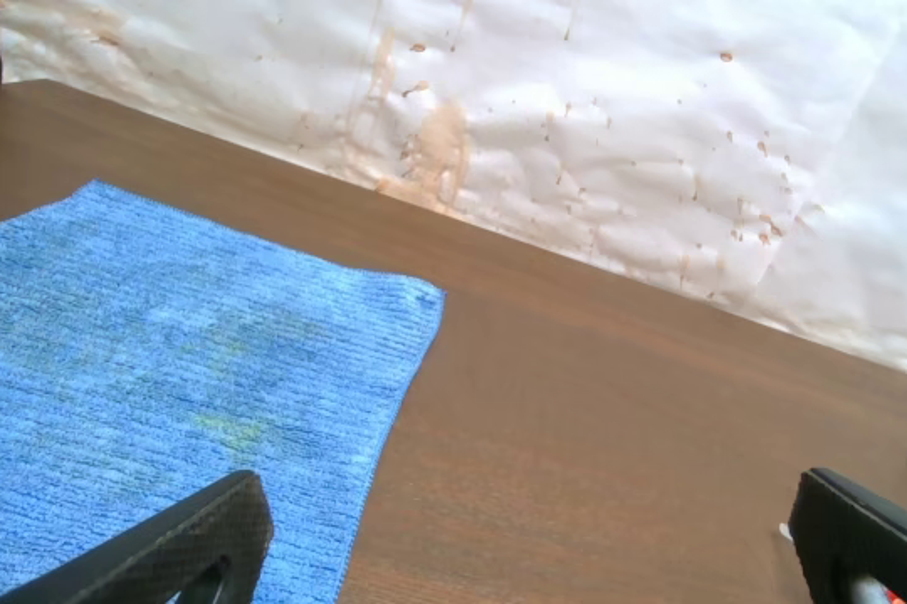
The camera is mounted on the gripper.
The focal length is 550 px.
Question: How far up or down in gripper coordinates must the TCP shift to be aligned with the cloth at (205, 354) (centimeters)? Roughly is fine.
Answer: It's 10 centimeters down.

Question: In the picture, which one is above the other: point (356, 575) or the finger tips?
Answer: The finger tips appear above point (356, 575) in the picture.

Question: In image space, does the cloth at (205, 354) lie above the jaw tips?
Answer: Yes.

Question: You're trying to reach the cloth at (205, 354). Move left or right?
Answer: Pretty sure it's left.

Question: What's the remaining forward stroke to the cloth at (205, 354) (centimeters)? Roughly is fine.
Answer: Estimated 19 centimeters.

